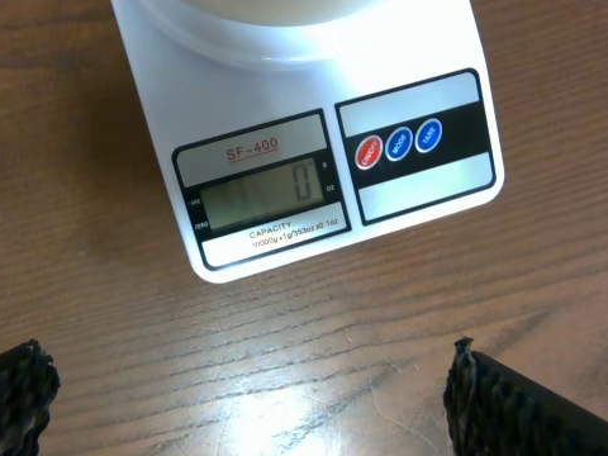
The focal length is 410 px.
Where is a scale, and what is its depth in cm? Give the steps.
Position in the image: (322, 122)
Endpoints: (154, 145), (482, 52)
Span in pixels = √((482 − 154)² + (145 − 52)²) = 341 px
Real span ≈ 15.2 cm
Depth = focal length × real span ÷ span in pixels = 410 × 15.2 ÷ 341 = 18.3 cm
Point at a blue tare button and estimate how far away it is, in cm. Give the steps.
Position in the image: (398, 145)
Endpoints: (399, 128), (399, 160)
Span in pixels = 160 − 128 = 32 px
Real span ≈ 1.4 cm
Depth = focal length × real span ÷ span in pixels = 410 × 1.4 ÷ 32 = 17.9 cm
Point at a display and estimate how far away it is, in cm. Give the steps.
Position in the image: (278, 190)
Endpoints: (205, 212), (318, 179)
Span in pixels = √((318 − 205)² + (212 − 179)²) = 118 px
Real span ≈ 5.2 cm
Depth = focal length × real span ÷ span in pixels = 410 × 5.2 ÷ 118 = 18.1 cm
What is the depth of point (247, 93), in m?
0.174
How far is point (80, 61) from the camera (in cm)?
19.1
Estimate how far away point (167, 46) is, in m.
0.169
